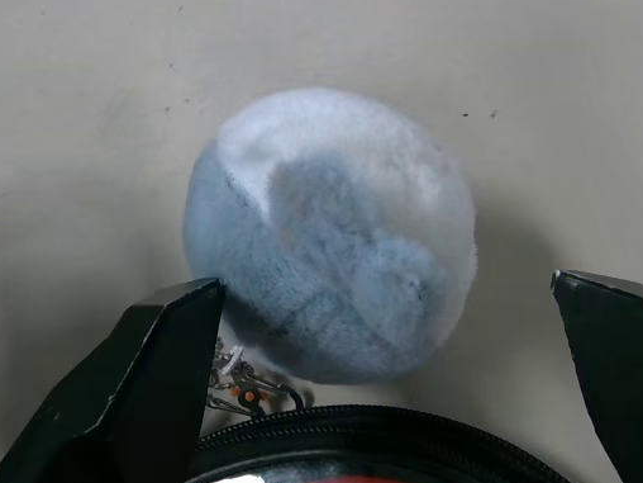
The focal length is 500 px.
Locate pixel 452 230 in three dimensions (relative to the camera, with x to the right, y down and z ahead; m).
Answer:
(0.024, -0.002, 0.093)

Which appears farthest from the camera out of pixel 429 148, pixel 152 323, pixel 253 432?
pixel 253 432

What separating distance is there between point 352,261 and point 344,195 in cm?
1.2

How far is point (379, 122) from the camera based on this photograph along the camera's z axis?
0.099 m

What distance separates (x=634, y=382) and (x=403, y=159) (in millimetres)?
53

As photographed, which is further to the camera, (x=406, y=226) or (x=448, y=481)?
(x=448, y=481)

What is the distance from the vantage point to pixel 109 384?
2.49 inches

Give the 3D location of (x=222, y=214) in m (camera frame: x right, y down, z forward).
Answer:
(-0.018, -0.005, 0.094)

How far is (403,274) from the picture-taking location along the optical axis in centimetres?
8.3

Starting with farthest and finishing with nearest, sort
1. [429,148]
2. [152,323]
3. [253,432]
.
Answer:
1. [253,432]
2. [429,148]
3. [152,323]

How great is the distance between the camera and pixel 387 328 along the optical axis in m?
0.087

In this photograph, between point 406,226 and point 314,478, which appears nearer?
point 406,226

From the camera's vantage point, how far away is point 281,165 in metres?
0.089

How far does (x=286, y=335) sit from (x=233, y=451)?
0.227ft

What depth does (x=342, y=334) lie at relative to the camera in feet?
0.286

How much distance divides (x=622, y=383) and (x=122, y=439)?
75 millimetres

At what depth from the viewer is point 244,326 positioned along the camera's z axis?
9.7 centimetres

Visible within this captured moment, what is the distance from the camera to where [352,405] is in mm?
147

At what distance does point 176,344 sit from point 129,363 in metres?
0.011

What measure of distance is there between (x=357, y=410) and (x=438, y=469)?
0.089 feet

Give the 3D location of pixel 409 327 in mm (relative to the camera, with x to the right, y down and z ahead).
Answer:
(16, 15, 89)

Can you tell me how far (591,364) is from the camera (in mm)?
89

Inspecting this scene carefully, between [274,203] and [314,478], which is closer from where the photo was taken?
[274,203]
